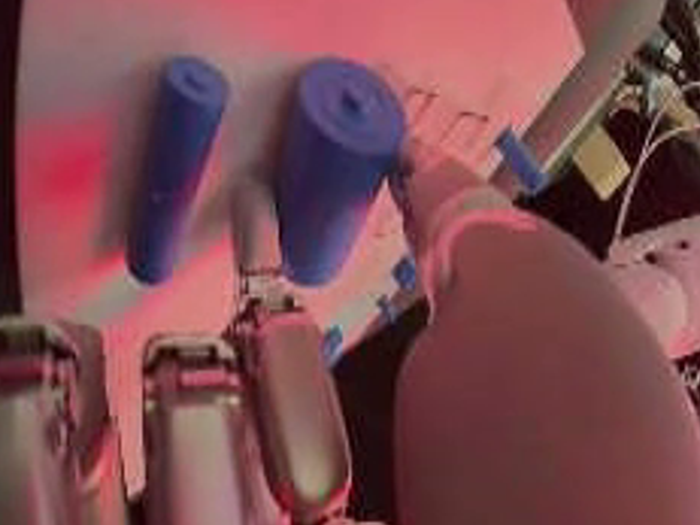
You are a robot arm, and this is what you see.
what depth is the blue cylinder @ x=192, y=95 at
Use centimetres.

About 7.2 cm from the camera.

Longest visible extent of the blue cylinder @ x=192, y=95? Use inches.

About 1.9 in, I think.

